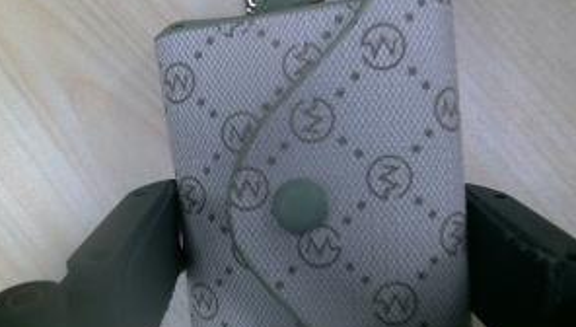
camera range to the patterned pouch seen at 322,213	8.0 cm
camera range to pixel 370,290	8.1 cm
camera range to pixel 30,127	11.7 cm
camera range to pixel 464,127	10.3 cm
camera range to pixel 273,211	8.1 cm
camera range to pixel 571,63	10.0 cm
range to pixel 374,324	8.2 cm
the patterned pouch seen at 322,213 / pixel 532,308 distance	3.8 cm
